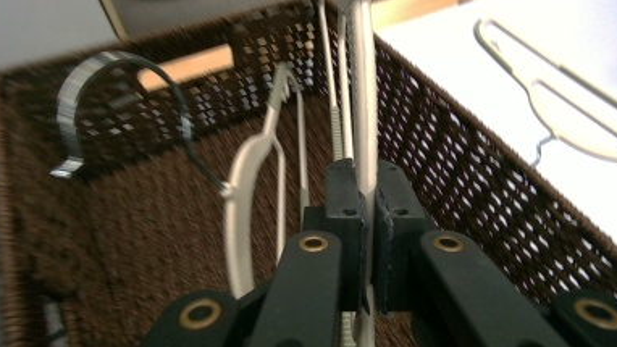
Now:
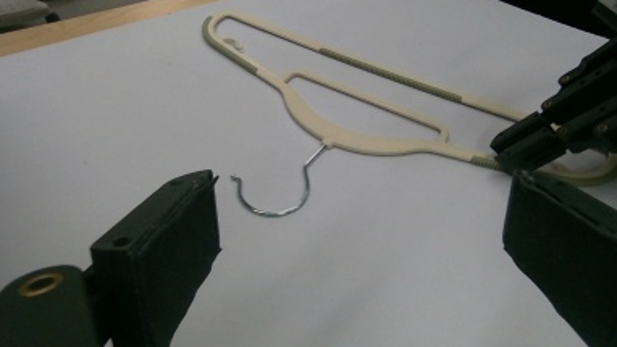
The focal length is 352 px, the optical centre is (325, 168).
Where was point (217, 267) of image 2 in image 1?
hidden
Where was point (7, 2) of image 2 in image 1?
out of view
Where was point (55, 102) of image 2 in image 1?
hidden
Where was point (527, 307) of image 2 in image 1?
out of view
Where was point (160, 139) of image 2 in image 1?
hidden
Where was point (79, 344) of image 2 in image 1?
on the gripper
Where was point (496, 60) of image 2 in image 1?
out of view
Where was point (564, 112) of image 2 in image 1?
out of view
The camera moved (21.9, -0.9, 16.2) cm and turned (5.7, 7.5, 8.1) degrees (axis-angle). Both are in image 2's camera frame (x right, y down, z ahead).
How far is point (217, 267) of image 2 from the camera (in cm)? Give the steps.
Same point in image 1: hidden, so can't triangulate
Depth: about 19.5 cm
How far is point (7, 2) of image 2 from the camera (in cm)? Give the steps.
Same point in image 1: out of view, so can't triangulate
Depth: about 138.4 cm
